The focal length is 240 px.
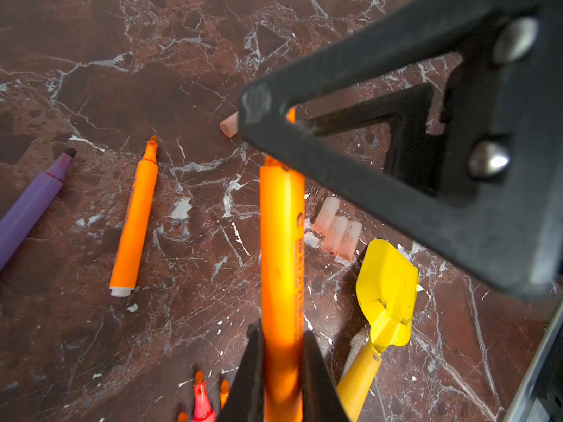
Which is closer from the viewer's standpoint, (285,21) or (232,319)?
(232,319)

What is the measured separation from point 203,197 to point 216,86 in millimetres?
116

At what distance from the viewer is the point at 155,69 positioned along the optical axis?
23.5 centimetres

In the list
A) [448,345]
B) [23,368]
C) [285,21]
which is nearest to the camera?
[23,368]

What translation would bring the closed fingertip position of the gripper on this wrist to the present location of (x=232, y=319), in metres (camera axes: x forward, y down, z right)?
(0.100, 0.032, -0.041)

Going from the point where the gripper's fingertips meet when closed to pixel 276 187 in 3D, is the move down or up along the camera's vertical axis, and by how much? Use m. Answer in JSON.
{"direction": "up", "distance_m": 0.057}

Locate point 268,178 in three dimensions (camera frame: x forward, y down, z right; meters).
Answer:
(0.073, -0.009, -0.004)

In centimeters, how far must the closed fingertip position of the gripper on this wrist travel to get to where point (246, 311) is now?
11.2

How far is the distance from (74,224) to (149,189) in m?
0.057

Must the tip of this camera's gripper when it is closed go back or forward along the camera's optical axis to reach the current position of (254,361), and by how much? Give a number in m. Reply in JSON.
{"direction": "back", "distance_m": 0.023}

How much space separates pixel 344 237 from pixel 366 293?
5.1 centimetres

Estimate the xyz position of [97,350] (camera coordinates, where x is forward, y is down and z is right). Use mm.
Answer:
(166, 90, -127)

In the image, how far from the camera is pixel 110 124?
0.209 meters

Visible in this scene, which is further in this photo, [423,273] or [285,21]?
[285,21]

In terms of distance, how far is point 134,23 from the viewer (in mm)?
242

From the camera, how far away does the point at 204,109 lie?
238 millimetres

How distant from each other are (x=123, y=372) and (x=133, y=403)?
0.020m

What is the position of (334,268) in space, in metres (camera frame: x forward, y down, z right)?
(0.232, 0.053, 0.052)

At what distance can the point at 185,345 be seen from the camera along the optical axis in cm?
18.1

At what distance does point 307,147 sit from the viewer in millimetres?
67

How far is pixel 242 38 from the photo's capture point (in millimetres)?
277

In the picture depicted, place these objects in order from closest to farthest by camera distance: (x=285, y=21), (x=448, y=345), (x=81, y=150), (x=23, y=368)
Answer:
(x=23, y=368), (x=81, y=150), (x=448, y=345), (x=285, y=21)

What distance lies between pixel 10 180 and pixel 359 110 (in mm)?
248

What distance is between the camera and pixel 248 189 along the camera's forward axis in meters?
0.228

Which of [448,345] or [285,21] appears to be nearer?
[448,345]

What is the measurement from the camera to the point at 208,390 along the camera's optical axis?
0.177 meters

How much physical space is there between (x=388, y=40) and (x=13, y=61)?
297 millimetres
